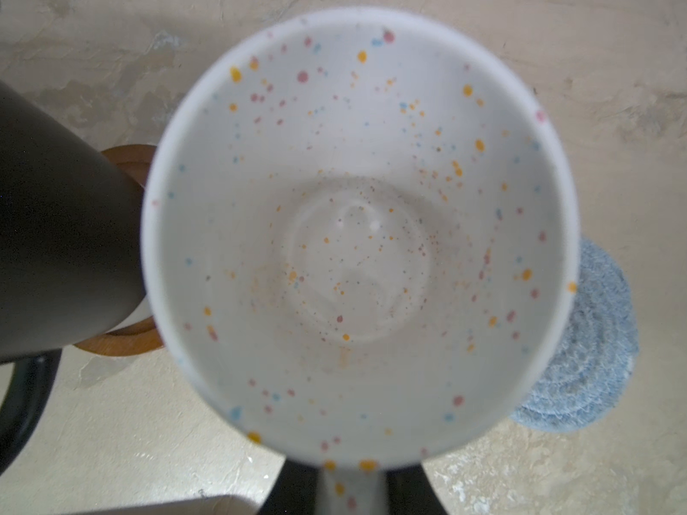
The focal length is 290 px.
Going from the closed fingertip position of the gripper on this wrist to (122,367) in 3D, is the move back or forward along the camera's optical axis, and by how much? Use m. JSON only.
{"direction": "forward", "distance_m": 0.070}

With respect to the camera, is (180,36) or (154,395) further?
(180,36)

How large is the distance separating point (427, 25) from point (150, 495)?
0.226 metres

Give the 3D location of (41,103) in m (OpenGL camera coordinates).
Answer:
(-0.184, 0.089, -0.181)

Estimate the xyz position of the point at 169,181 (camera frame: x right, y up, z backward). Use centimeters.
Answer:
(-3.6, 1.5, -6.1)

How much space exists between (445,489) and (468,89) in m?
0.184

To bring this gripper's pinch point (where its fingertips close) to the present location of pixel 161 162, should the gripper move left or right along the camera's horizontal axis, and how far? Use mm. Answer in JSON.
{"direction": "left", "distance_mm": 39}

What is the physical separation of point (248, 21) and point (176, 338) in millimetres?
208

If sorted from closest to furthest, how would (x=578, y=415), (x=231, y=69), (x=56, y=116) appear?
(x=231, y=69), (x=578, y=415), (x=56, y=116)

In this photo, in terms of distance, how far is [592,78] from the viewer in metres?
0.188

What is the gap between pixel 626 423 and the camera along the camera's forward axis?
0.540ft

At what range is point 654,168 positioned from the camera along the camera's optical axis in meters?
0.182

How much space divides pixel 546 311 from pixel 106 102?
24.6 cm

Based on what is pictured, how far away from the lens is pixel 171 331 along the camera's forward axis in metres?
0.058

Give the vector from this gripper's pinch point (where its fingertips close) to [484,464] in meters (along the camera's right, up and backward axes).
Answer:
(0.077, -0.059, -0.067)

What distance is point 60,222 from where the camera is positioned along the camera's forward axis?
0.260ft

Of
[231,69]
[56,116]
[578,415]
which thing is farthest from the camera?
[56,116]

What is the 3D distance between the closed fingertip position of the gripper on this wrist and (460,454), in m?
0.107

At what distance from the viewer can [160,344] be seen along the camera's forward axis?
0.516ft

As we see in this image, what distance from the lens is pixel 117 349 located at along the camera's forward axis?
0.513ft

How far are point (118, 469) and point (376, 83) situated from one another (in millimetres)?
214

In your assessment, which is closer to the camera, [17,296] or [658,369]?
[17,296]

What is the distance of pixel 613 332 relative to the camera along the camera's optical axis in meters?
0.164

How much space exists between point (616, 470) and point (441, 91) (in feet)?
0.723

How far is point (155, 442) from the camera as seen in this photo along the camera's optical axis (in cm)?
16.1

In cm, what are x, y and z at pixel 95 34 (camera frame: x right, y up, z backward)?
(-15.7, 13.3, -18.7)

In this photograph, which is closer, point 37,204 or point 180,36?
point 37,204
